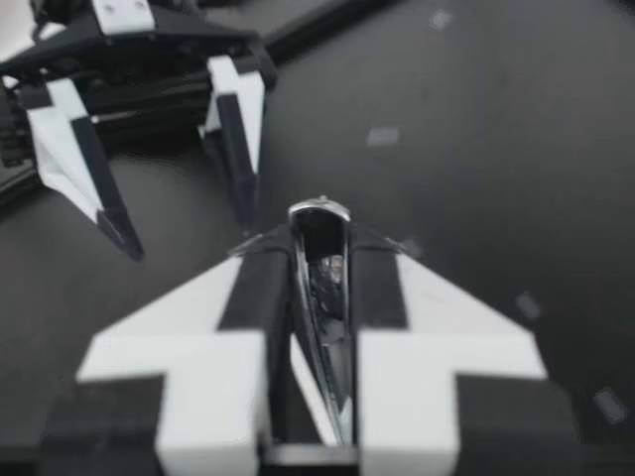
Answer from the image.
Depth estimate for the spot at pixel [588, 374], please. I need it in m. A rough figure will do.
Somewhere near 0.37 meters.
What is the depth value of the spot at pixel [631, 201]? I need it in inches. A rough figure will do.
Estimated at 17 inches.
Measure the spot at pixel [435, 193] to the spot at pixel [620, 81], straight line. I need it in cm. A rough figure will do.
Just about 18 centimeters.
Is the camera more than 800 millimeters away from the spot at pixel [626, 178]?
no
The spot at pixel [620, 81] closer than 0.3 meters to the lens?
no
